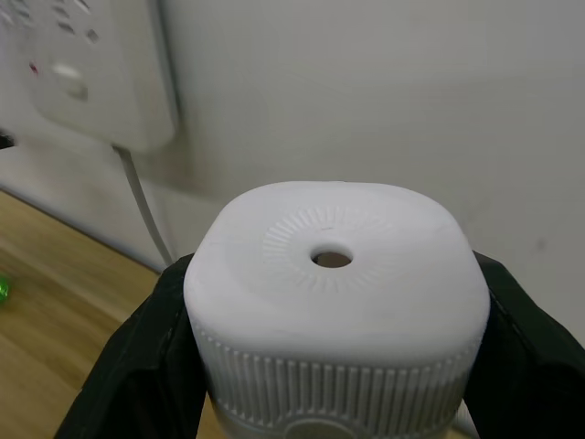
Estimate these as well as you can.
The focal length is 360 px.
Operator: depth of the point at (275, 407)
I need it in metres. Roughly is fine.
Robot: 0.06 metres
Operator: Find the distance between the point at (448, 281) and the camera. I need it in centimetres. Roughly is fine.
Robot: 6 centimetres
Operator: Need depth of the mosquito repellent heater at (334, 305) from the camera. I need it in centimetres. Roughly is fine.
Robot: 6 centimetres
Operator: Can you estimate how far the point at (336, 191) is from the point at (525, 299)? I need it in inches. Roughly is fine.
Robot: 2 inches
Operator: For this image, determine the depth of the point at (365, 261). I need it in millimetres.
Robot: 70 millimetres
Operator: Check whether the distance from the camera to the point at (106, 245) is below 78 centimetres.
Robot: yes
